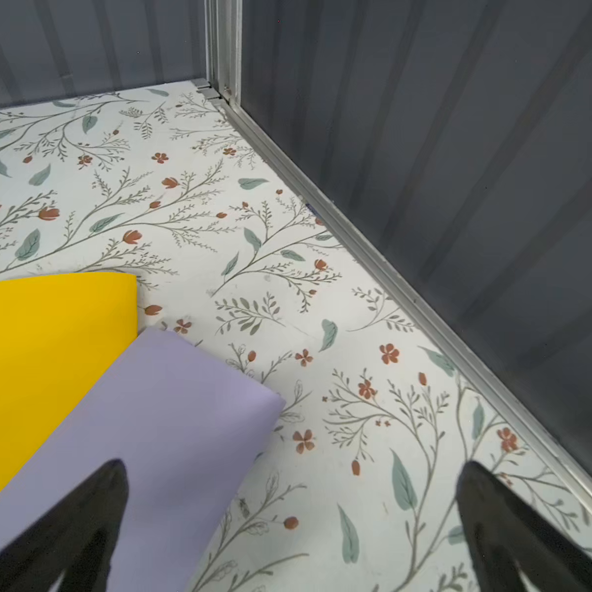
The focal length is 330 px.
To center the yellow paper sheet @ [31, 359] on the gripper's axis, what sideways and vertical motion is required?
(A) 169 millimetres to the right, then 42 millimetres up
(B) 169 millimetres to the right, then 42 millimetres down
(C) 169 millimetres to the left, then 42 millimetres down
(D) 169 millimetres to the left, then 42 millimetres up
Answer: C
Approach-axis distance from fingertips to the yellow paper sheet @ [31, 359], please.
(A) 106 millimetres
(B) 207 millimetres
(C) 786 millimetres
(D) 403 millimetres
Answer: A
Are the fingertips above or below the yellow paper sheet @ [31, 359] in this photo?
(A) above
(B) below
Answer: B
